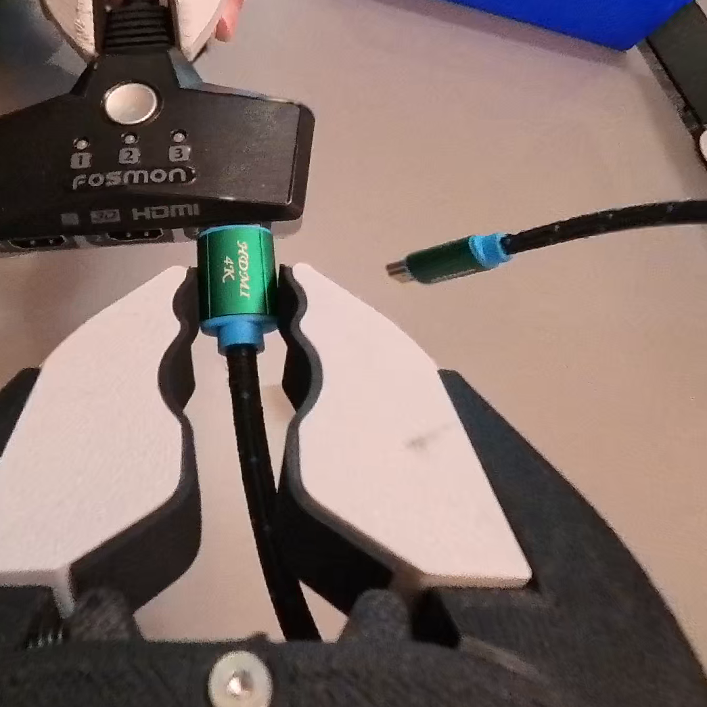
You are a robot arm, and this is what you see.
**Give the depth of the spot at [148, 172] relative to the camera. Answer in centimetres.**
Around 12.9cm.

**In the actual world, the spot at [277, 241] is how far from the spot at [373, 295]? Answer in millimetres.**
Around 63mm.

